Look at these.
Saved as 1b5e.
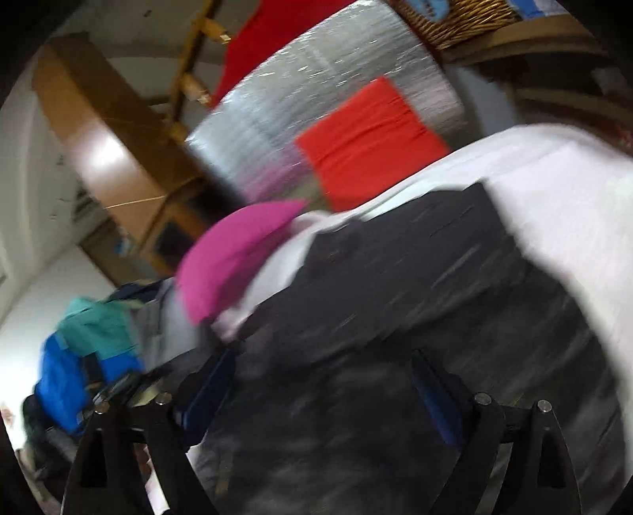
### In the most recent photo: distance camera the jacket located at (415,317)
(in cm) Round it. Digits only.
23

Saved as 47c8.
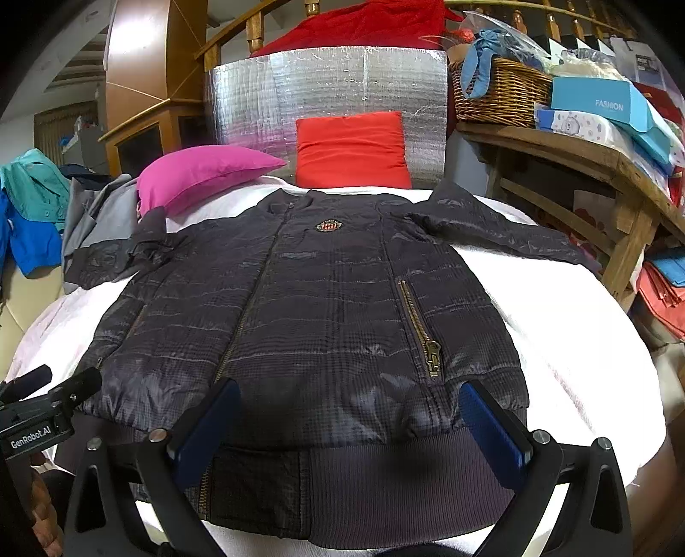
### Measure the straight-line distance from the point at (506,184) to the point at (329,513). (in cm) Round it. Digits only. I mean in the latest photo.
119

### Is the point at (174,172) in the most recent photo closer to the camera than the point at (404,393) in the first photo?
No.

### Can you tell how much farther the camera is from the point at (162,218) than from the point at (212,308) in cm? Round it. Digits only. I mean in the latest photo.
17

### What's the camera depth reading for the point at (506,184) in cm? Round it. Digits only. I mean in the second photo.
88

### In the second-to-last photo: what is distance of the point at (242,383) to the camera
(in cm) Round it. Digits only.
36

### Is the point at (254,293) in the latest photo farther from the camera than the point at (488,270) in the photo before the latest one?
Yes.

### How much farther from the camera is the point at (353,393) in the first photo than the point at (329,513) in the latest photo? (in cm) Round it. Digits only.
10

